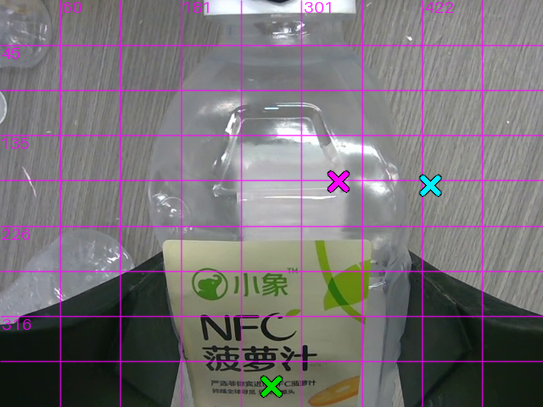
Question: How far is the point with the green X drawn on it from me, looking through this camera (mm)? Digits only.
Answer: 105

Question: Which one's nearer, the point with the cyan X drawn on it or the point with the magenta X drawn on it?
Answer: point with the magenta X drawn on it

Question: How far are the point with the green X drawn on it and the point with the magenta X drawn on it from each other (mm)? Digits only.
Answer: 63

